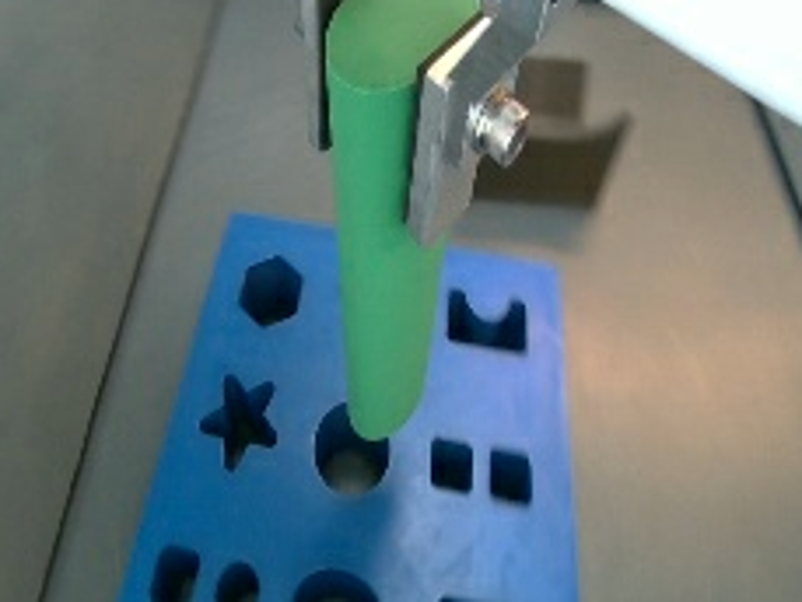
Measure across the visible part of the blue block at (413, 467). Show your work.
Real size ≈ 22.8 cm
Opposite edges: (159, 467), (569, 467)
Size in pixels = 569 − 159 = 410 px
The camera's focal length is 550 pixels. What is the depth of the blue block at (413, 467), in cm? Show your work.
Depth = focal length × real size / size in pixels = 550 × 22.8 / 410 = 30.6 cm
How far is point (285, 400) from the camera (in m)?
0.323
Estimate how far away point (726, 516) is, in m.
0.341
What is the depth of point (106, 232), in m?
0.406
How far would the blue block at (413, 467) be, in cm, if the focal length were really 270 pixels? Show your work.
Depth = focal length × real size / size in pixels = 270 × 22.8 / 410 = 15.0 cm
